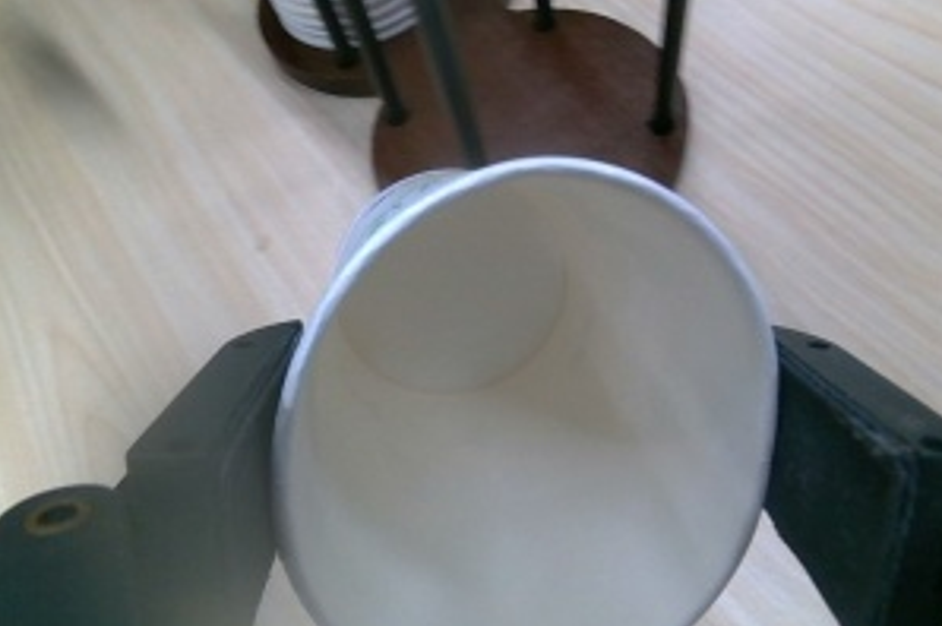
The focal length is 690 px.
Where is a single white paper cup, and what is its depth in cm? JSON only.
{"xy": [529, 418], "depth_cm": 14.1}
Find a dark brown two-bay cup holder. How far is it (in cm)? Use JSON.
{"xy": [554, 99], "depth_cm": 23.2}
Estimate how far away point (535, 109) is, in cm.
23.2
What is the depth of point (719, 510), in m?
0.09
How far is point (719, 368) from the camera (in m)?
0.09
